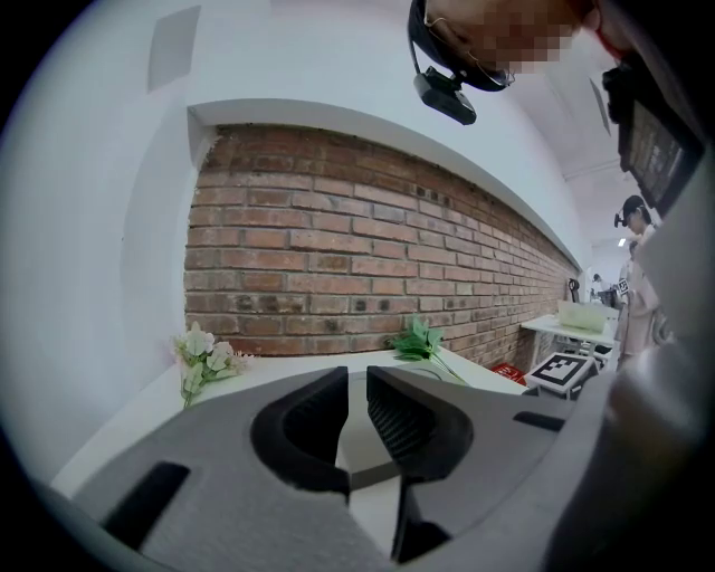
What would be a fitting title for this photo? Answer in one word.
Gripper
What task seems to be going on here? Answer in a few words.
Picking up leafy sprigs
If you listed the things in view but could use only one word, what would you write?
Bricks
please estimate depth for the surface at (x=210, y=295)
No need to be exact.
Approximately 362 mm.
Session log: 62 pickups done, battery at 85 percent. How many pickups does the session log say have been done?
The log says 62 pickups have been done.
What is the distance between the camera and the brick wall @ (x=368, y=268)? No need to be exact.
Approximately 494 mm.
